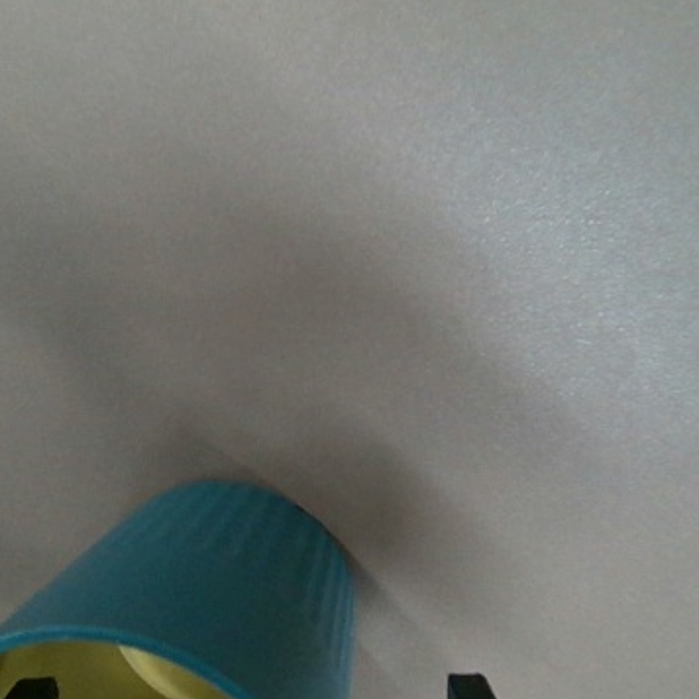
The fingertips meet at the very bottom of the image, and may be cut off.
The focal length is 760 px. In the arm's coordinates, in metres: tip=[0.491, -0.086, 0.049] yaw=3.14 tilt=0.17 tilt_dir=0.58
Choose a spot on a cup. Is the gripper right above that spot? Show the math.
Cup: at (230, 605)
Where the gripper would land: (289, 591)
Gap right in the image ≈ -0.001 m
Gap up in the image ≈ 0.029 m
Image right, in the arm's axes = (cos(yaw), sin(yaw)) = (cos(3.14), sin(3.14)) = (-1.000, 0.002)
Image up, in the arm's axes = (-sin(yaw), cos(yaw)) = (-0.002, -1.000)
Move = gap right × image right + gap up × image up = -0.001 × (-1.000, 0.002) + 0.029 × (-0.002, -1.000) = (0.001, -0.029) m
Target = tip + move = (0.491, -0.086) + (0.001, -0.029) = (0.492, -0.115) m
Length of the move = √(0.001² + (-0.029)²) = 0.029 m
Lined up (within 0.02 m)? 0.029 ≥ 0.02, so no
